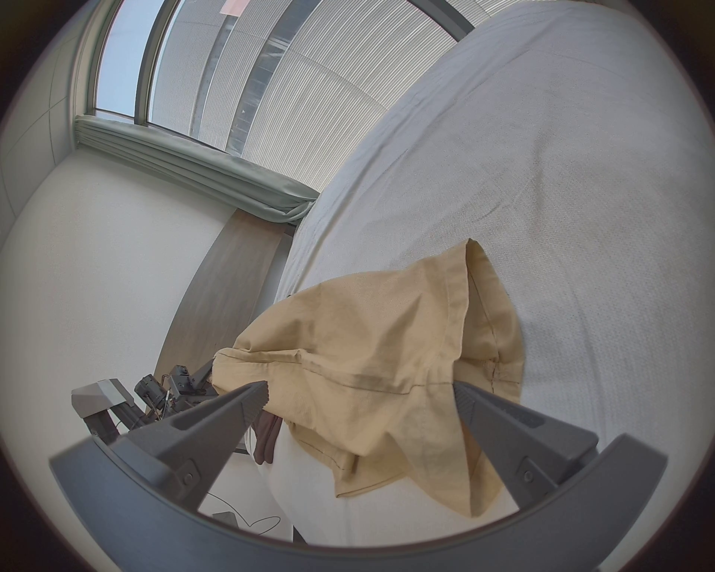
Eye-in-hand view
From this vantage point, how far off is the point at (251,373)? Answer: 0.226 metres
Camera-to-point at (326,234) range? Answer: 0.613 metres
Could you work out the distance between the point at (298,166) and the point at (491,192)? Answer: 1.319 metres
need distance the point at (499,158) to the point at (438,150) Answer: 0.137 metres
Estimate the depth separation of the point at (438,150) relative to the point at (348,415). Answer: 0.146 metres
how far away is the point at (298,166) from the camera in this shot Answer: 1.137 metres
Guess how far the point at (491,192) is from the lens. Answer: 0.162 metres
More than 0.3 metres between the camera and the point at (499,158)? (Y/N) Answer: N
